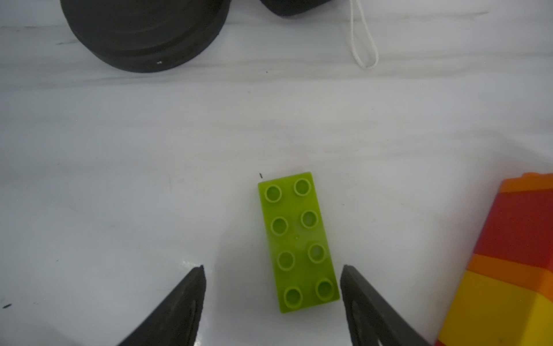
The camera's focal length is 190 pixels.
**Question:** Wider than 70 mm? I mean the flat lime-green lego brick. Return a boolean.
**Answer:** False

